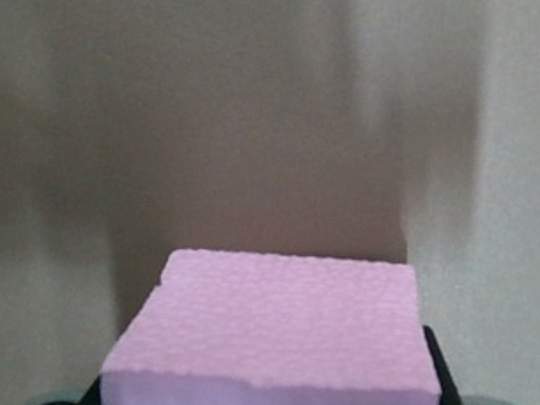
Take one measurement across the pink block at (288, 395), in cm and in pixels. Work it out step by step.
Real size ~ 5.6 cm
Endpoints: (103, 395), (438, 395)
Size in pixels = 438 - 103 = 335 px
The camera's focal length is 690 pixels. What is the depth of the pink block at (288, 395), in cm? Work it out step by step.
Depth = focal length * real size / size in pixels = 690 * 5.6 / 335 = 11.5 cm
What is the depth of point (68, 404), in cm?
12.0
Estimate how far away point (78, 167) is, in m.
0.162
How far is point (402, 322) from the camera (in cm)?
13.4
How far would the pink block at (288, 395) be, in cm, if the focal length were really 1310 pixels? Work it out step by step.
Depth = focal length * real size / size in pixels = 1310 * 5.6 / 335 = 21.9 cm
